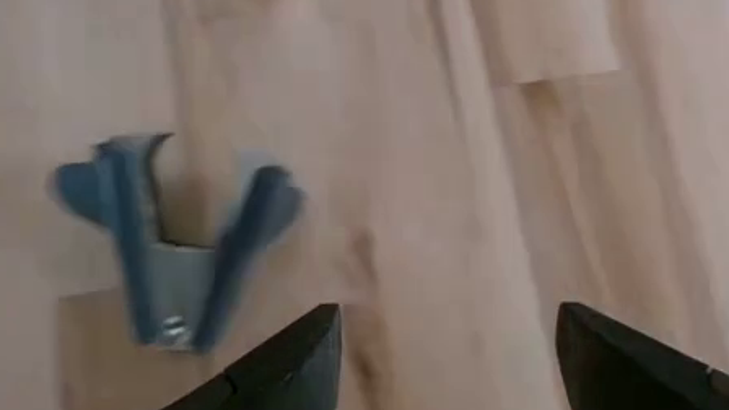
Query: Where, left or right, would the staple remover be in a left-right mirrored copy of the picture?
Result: Right
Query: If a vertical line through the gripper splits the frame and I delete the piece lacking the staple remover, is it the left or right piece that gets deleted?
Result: Right
